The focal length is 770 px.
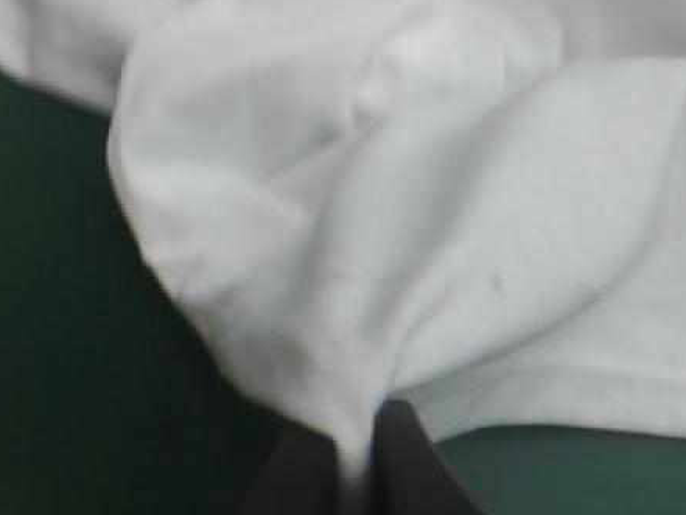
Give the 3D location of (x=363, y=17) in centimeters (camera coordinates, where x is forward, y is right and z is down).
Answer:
(25.2, 0.7, -7.9)

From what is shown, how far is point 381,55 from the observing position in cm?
25.3

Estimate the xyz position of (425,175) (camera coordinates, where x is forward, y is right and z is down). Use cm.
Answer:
(24.4, 2.6, -2.6)

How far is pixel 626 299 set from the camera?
255 millimetres

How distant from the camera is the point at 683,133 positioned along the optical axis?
26.3 cm

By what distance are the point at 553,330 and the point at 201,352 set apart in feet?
0.369

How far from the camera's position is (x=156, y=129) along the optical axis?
0.232m

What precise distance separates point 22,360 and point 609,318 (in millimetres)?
187

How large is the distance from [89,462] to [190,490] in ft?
0.104

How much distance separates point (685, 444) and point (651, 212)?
7.7cm

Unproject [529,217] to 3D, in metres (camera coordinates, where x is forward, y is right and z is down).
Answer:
(0.241, 0.059, -0.013)

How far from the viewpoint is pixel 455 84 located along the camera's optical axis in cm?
26.1

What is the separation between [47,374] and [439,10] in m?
0.175

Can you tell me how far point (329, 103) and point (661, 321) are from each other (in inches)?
5.13

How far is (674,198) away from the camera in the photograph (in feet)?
0.865

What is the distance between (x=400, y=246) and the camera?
0.233 metres

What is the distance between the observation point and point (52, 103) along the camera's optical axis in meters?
0.267

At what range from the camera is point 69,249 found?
25.2cm
